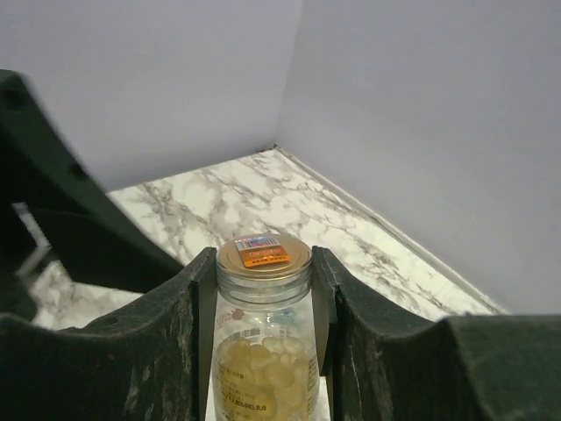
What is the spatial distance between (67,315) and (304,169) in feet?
1.93

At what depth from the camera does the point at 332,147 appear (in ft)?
2.68

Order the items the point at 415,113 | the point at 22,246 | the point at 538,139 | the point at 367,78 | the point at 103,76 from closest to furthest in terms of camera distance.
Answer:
the point at 22,246, the point at 538,139, the point at 103,76, the point at 415,113, the point at 367,78

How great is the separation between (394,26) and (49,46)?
0.56 m

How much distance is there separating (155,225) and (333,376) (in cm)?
55.0

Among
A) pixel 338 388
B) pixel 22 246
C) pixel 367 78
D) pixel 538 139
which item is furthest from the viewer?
pixel 367 78

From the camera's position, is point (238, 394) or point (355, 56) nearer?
point (238, 394)

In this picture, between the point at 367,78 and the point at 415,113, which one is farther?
the point at 367,78

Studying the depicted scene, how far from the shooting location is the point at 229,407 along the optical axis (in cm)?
13.7

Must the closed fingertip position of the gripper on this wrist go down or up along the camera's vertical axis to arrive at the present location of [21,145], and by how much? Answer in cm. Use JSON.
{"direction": "up", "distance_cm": 4.1}

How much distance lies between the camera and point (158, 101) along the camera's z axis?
2.102ft

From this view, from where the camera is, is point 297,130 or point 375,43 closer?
point 375,43

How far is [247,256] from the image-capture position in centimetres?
13.7

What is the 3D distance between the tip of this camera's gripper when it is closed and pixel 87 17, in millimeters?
530

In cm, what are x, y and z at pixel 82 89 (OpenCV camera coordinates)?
(-31.5, -19.3, 54.0)

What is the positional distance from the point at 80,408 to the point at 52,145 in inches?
4.48

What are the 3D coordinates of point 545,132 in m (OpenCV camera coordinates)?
(0.393, -0.119, 0.508)

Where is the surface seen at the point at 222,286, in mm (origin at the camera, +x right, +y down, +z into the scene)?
(-23, 28, 132)

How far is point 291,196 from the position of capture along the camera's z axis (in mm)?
752

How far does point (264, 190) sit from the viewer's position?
29.38 inches

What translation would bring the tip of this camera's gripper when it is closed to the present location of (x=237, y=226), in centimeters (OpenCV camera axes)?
(-7.6, 0.9, 49.0)

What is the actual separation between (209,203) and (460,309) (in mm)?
500

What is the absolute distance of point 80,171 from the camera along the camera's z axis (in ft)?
0.46

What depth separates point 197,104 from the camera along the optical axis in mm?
707

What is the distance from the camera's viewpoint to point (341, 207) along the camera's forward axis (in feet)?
2.51

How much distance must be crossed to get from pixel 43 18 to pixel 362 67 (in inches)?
21.17

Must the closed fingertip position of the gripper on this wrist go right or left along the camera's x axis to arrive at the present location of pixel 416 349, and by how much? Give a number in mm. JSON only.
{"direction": "right", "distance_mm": 25}
